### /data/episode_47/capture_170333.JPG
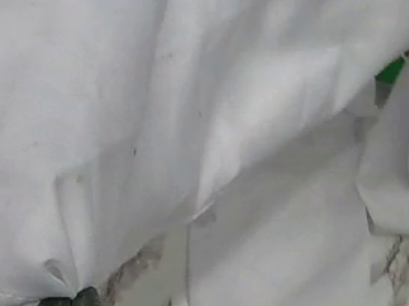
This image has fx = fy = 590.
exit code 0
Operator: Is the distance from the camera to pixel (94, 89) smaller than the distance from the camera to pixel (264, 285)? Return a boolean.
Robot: true
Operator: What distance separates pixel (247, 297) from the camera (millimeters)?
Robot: It's 553 millimeters away.
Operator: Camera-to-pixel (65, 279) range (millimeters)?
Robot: Roughly 130 millimeters from the viewpoint.
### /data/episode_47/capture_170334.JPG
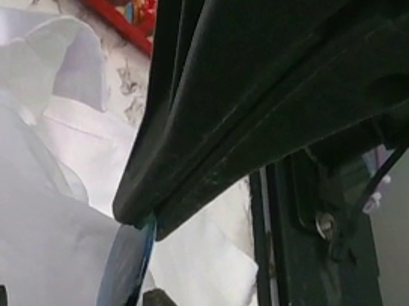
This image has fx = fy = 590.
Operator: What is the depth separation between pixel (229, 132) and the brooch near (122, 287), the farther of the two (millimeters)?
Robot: Around 28 millimeters deeper.
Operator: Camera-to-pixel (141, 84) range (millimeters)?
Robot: The depth is 456 millimeters.
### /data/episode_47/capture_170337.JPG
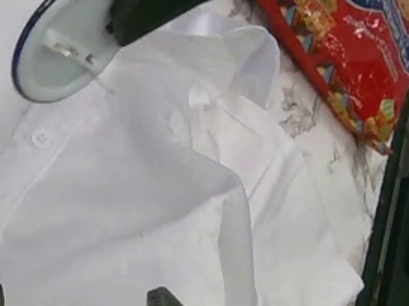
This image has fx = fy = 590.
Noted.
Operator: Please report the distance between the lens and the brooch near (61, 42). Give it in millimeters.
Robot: It's roughly 160 millimeters from the lens.
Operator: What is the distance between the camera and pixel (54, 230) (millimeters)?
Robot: Depth: 298 millimeters.
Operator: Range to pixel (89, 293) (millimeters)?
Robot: The camera is 244 millimeters from pixel (89, 293).
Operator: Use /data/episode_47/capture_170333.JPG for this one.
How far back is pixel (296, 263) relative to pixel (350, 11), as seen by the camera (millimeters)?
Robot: 216 millimeters farther.
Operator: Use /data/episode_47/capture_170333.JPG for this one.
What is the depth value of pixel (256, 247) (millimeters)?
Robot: Somewhere near 585 millimeters.
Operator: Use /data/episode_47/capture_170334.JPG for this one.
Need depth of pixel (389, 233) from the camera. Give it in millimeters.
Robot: 613 millimeters or so.
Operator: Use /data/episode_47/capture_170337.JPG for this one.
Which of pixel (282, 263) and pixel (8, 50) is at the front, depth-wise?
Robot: Pixel (8, 50) is the nearer one.
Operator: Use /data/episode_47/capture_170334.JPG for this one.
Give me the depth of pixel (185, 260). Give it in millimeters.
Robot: I'd say 379 millimeters.
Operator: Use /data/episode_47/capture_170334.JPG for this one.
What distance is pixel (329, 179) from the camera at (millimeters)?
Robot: I'd estimate 564 millimeters.
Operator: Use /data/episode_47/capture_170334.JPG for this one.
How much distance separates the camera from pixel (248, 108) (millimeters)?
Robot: 116 millimeters, roughly.
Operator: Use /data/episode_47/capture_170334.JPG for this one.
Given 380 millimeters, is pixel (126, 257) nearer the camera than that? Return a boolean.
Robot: true
